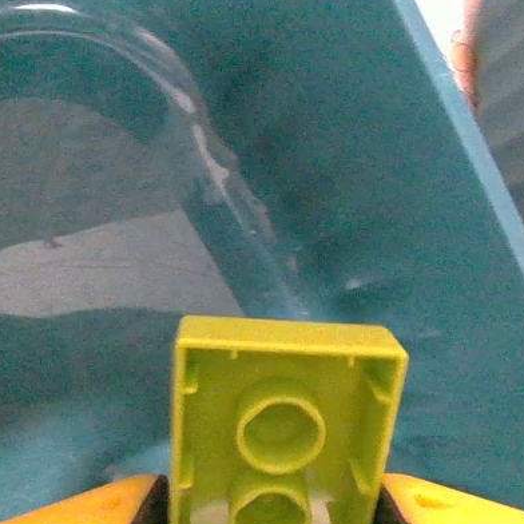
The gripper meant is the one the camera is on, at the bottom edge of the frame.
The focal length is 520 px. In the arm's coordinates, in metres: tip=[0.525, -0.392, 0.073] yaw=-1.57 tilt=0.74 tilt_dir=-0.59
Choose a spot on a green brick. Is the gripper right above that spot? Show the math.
Green brick: at (288, 428)
Going straight down, the gripper lands at: (268, 498)
Offset right in the picture ≈ -0.004 m
Offset up in the picture ≈ 0.013 m
Picture right, in the arm's axes = (cos(yaw), sin(yaw)) = (cos(-1.57), sin(-1.57)) = (0.001, -1.000)
Picture up, in the arm's axes = (-sin(yaw), cos(yaw)) = (1.000, 0.001)
Move = offset right × picture right + offset up × picture up = -0.004 × (0.001, -1.000) + 0.013 × (1.000, 0.001) = (0.013, 0.004) m
Goal = tip + move = (0.525, -0.392) + (0.013, 0.004) = (0.538, -0.388) m
Distance to move = √(0.013² + 0.004²) = 0.014 m
Lined up (within 0.02 m)? 0.014 < 0.02, so yes
